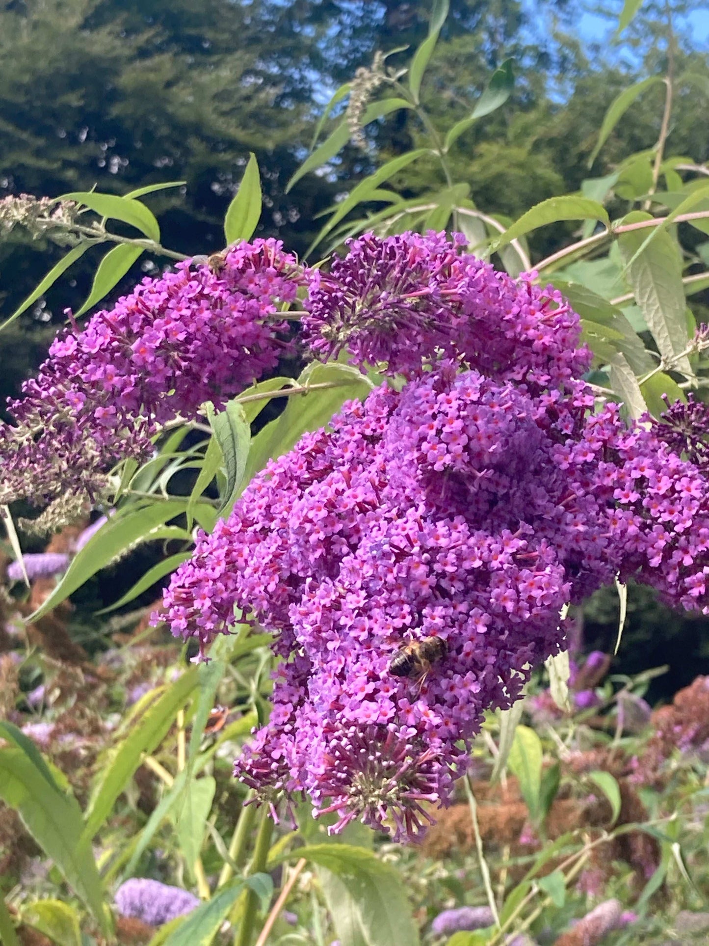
Estimate how far from the lens the green leaf at pixel <135, 748> is.
A) 40.6cm B) 28.4cm
A
distance from camera to the small twig at pixel <480, 852>?
A) 20.5cm B) 43.9cm
B
How far is the spot at pixel <377, 651> from where the picture was taken?
A) 48.9cm B) 28.7cm
B
Based on this photo, what's the distance between the spot at pixel <397, 366> and the green leaf at pixel <135, 748>?
A) 66.2cm B) 15.3cm C) 31.8cm D) 7.3cm
B
